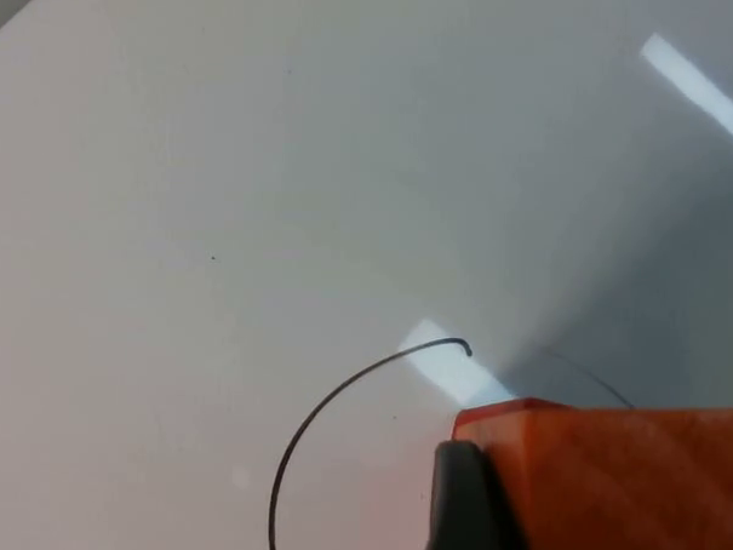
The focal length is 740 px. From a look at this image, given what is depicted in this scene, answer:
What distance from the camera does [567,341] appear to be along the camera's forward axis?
0.21 metres

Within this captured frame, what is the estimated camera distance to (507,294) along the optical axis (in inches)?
8.34

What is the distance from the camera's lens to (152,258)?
0.20 metres

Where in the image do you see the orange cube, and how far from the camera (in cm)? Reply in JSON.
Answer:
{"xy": [620, 480], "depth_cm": 9.4}

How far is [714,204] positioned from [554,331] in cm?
6.7

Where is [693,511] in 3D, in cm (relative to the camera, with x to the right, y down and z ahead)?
(4.1, 3.0, 9.4)

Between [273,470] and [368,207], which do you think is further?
[368,207]

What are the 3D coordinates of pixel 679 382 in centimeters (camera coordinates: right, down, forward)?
(8.9, 3.0, 21.3)

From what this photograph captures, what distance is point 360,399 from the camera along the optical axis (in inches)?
7.81

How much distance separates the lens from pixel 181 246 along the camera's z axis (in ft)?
0.66

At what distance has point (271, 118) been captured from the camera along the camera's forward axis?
0.22 m

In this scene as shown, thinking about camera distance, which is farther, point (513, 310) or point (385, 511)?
point (513, 310)

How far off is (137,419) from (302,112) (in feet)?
0.32

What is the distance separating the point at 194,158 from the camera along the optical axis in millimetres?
209

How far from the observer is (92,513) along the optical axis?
0.600ft

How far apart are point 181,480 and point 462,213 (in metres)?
0.11

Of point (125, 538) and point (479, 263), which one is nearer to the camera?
point (125, 538)

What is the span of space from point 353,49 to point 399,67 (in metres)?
0.01
